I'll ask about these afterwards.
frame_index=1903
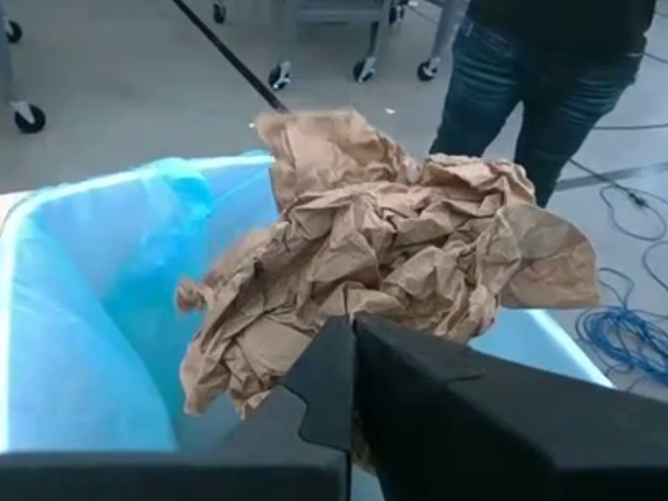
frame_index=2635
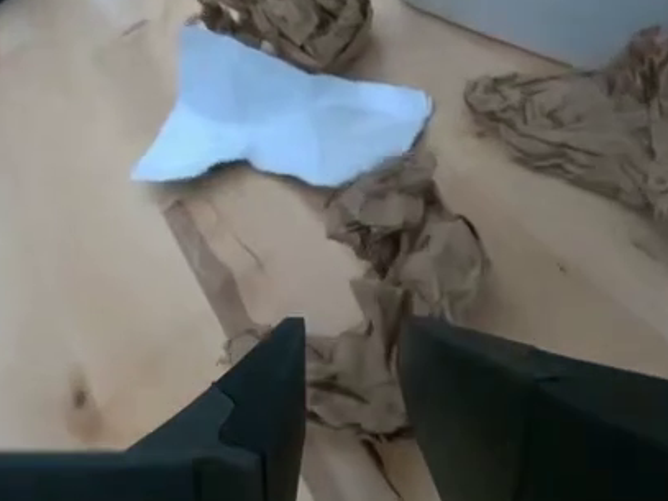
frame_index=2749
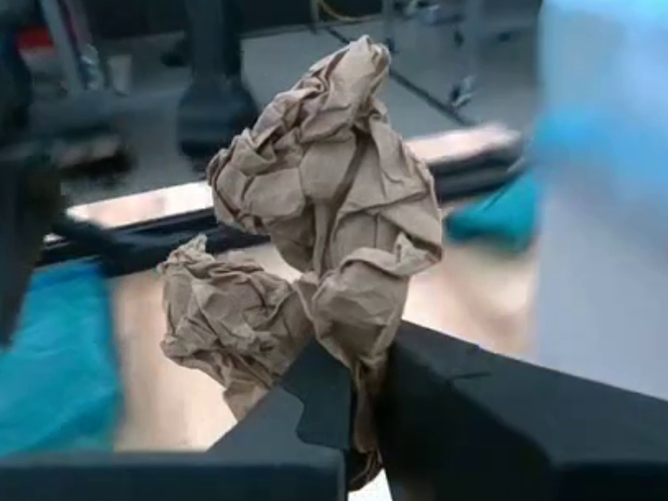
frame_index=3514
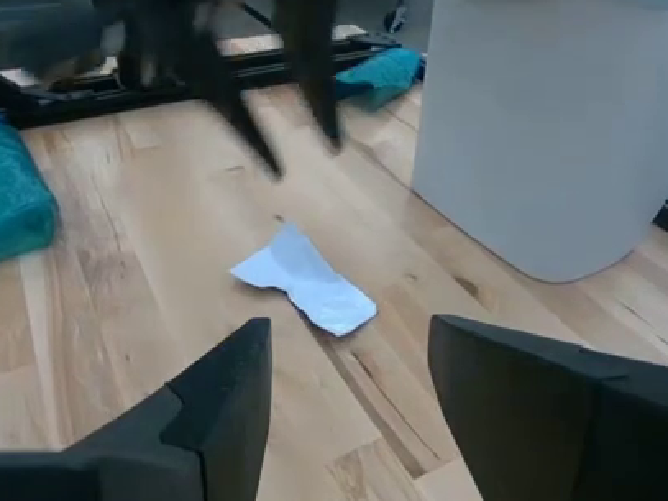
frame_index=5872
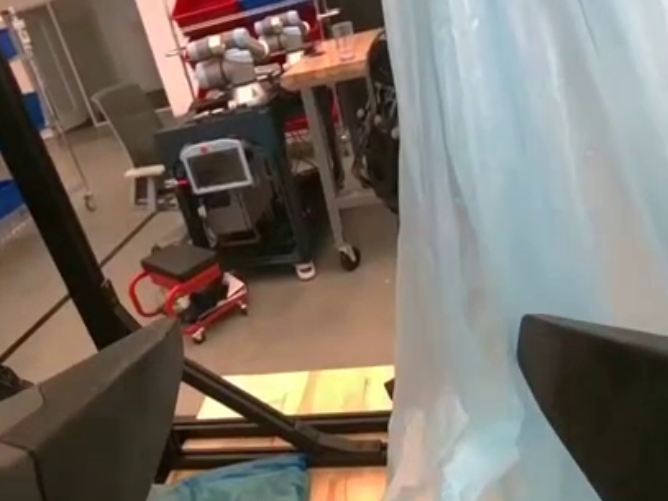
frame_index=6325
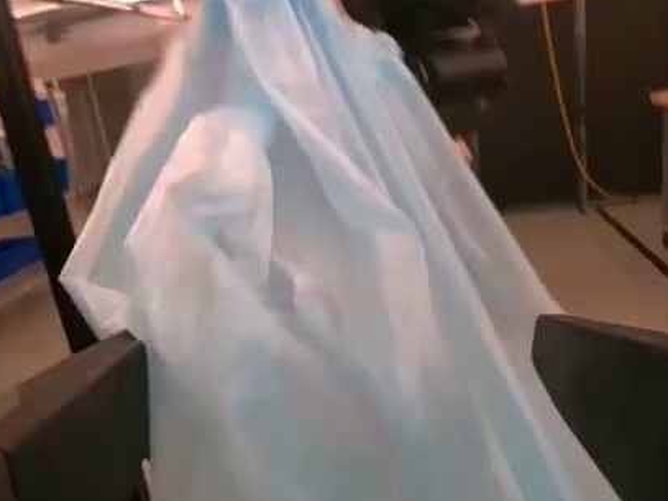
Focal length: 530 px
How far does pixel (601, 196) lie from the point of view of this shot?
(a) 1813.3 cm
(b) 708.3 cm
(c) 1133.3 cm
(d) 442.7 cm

(d)

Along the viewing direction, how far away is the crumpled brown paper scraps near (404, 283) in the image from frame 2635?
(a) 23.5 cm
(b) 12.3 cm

(b)

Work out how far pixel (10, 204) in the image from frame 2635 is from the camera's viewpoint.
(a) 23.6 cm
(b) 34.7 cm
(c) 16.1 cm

(a)

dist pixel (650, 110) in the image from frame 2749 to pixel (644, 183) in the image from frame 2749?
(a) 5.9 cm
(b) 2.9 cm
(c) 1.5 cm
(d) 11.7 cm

(b)

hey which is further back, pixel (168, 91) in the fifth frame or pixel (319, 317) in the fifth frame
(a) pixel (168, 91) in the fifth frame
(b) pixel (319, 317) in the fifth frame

(a)

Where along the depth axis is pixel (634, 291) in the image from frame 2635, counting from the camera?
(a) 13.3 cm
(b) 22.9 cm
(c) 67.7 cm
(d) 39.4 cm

(a)

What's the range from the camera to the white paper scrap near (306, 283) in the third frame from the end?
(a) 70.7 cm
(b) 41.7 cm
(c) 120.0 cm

(b)

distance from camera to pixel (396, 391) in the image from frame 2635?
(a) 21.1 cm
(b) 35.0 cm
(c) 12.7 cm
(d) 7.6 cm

(c)

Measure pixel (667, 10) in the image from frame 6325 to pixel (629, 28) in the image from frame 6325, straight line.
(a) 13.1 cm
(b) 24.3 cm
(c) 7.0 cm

(b)

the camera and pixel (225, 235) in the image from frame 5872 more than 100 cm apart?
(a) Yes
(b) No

(a)

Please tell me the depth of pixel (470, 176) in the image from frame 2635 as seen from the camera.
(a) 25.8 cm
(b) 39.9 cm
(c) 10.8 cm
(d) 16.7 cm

(d)

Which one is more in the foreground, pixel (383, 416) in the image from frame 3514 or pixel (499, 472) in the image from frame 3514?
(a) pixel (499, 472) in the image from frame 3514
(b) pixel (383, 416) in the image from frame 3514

(a)

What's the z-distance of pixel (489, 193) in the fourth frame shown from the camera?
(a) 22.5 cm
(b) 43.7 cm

(b)

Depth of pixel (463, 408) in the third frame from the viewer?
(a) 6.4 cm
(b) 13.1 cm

(a)

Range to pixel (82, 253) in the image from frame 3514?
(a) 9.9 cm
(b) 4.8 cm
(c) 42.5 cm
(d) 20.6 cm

(c)

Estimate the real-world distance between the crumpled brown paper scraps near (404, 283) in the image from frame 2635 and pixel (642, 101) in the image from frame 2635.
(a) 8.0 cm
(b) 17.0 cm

(a)

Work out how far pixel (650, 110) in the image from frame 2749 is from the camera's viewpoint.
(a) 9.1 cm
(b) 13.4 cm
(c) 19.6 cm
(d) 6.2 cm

(c)

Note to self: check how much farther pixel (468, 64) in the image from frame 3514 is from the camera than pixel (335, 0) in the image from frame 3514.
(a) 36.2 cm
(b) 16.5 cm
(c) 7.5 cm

(b)

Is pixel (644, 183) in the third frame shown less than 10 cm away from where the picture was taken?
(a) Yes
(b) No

(b)

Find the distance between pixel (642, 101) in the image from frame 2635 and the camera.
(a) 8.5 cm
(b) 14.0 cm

(b)

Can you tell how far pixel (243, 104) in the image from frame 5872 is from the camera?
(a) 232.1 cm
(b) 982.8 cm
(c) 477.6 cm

(a)

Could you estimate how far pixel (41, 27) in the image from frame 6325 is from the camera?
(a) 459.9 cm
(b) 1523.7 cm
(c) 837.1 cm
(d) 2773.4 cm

(a)

